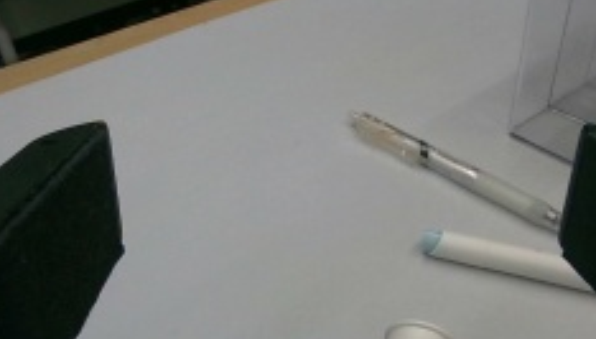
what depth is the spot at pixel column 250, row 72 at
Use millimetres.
424 mm
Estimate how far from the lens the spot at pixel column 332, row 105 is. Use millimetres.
375 mm
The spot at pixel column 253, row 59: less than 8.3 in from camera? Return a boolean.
false
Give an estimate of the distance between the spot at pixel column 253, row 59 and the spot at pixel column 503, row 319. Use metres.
0.289 m
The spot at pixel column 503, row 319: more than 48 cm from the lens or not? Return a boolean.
false
